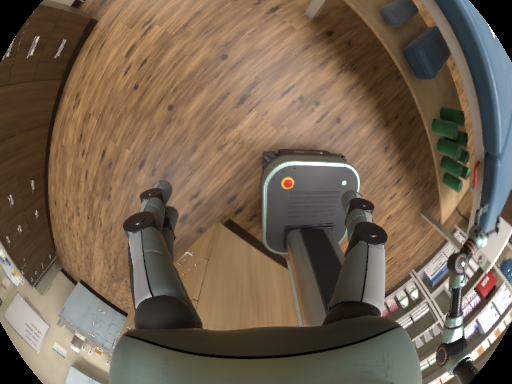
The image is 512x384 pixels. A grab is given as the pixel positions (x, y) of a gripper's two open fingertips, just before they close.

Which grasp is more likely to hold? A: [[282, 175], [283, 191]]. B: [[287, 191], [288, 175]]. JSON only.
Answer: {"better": "B", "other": "slips"}

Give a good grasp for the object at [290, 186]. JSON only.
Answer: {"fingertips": [[287, 193], [288, 173]]}

